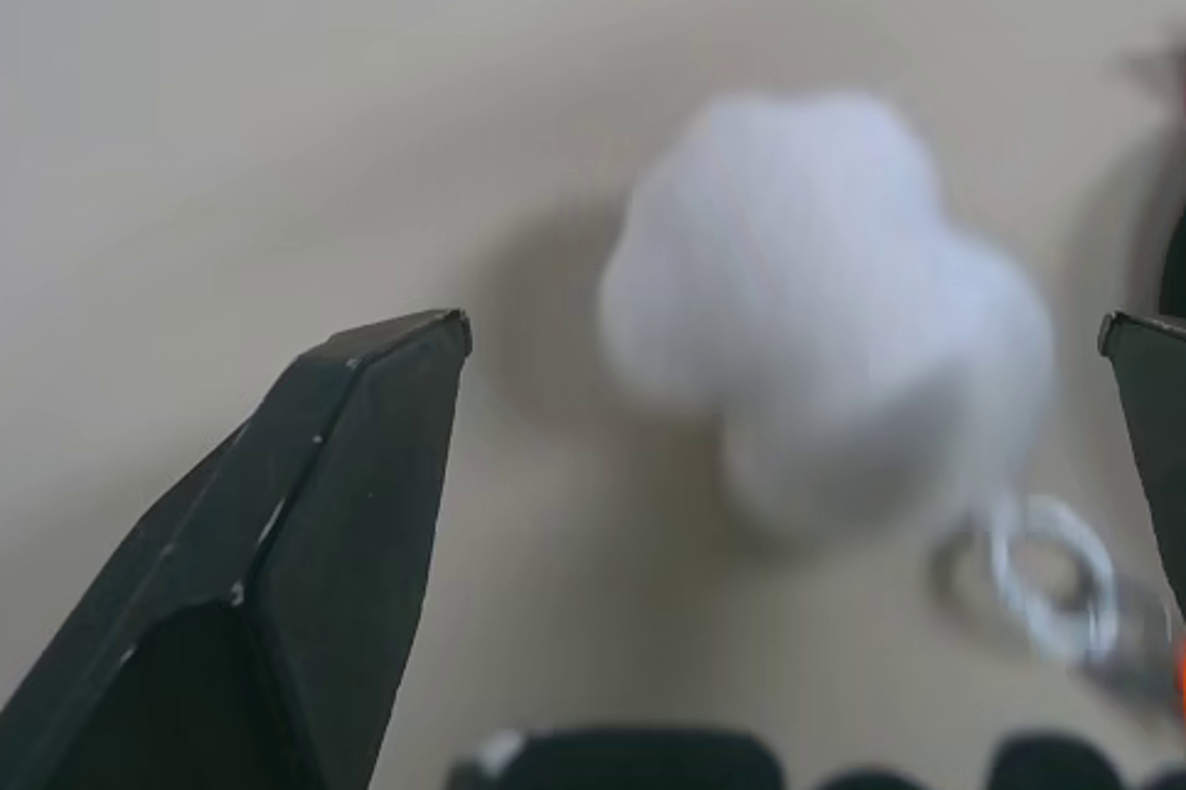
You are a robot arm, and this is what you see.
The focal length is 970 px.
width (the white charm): 42 mm
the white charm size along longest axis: 66 mm
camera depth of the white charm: 116 mm
